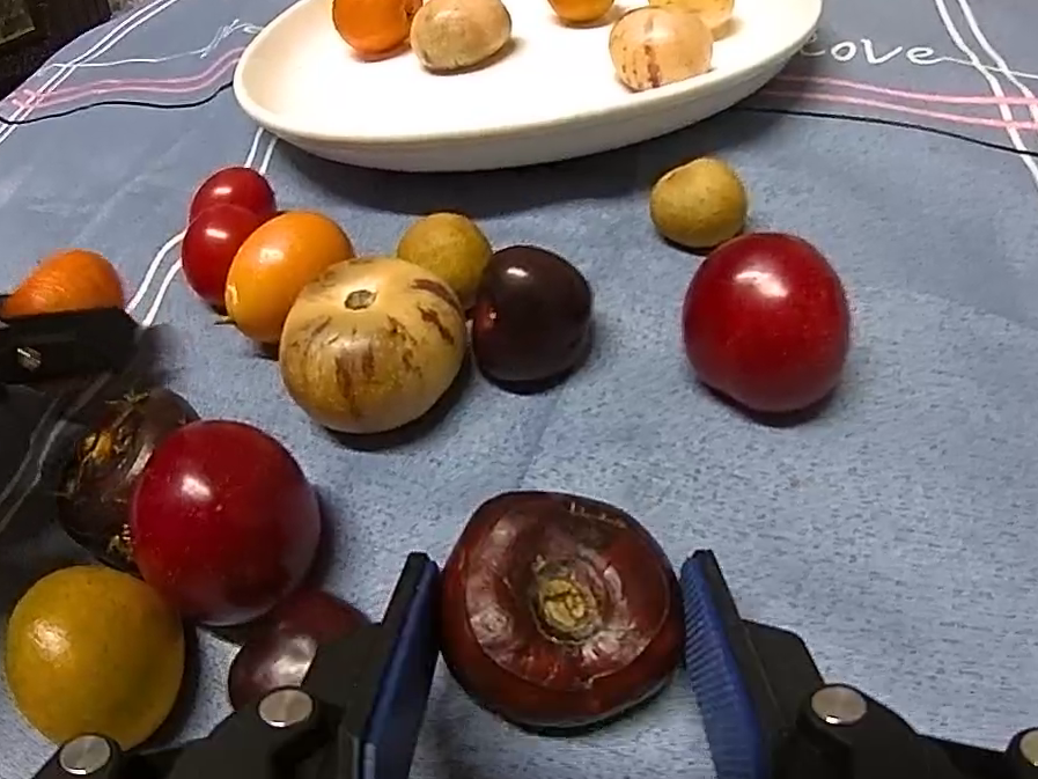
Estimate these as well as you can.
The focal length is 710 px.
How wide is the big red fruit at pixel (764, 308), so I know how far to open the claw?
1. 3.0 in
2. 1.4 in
2
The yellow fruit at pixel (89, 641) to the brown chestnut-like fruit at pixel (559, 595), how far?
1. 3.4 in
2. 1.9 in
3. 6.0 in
1
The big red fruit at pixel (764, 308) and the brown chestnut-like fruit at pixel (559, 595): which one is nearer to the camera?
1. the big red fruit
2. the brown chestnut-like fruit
2
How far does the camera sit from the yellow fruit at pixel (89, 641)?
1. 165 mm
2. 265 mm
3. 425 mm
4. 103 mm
4
